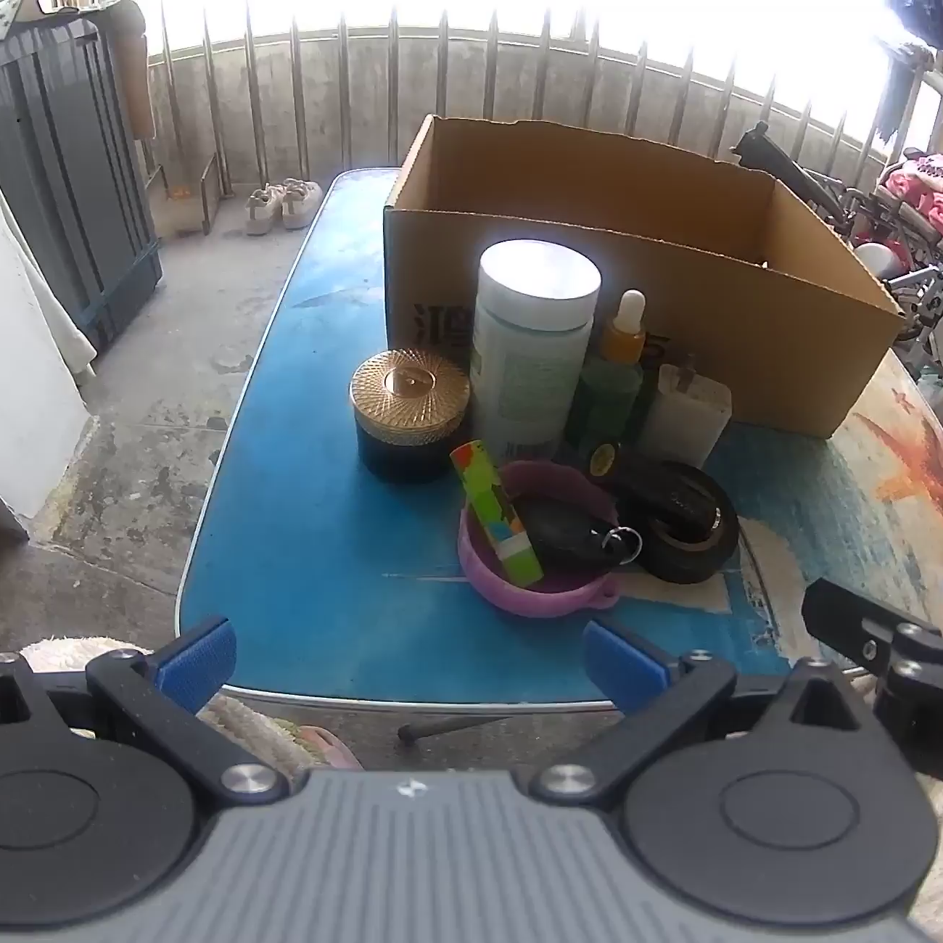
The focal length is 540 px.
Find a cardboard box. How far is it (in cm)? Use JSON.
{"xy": [749, 286], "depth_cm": 20.8}
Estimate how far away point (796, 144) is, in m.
1.115
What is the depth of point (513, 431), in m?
0.241
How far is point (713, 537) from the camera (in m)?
0.221
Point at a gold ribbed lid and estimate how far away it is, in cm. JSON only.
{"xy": [410, 397], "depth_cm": 23.6}
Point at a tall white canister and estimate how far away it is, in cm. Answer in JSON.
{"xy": [535, 289], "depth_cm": 18.8}
